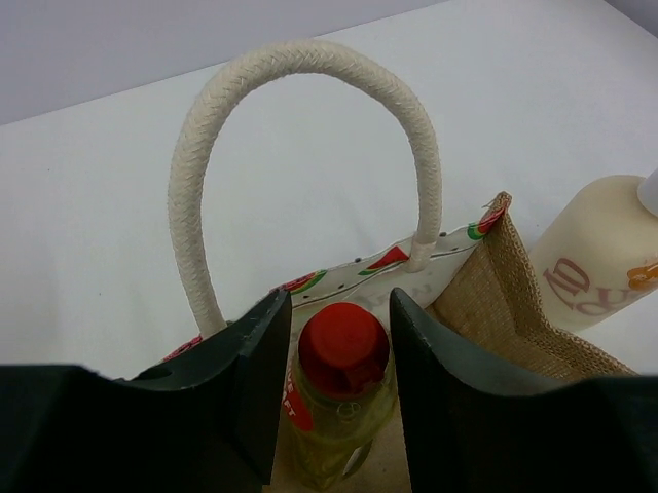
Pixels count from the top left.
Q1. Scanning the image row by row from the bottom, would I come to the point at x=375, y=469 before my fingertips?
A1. yes

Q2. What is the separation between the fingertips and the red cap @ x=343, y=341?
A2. 3.0cm

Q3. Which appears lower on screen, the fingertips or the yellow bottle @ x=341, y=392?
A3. the yellow bottle @ x=341, y=392

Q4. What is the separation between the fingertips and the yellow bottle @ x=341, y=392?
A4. 3.6cm

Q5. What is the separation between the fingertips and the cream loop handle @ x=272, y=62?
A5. 8.2cm

